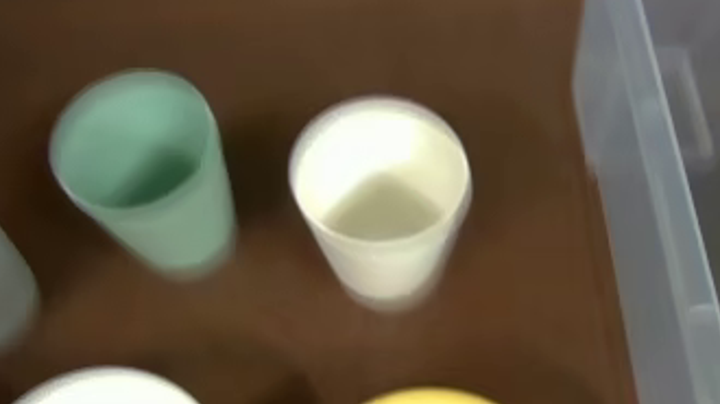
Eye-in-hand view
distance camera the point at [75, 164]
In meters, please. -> Around 0.341 m.
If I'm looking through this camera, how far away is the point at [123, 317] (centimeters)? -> Around 37.8 cm.
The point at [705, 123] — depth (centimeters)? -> Around 41.3 cm.
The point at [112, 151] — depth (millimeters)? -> Around 369 mm.
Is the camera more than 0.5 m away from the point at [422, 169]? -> No.
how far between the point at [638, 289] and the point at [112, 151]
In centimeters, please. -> Around 27.0 cm.
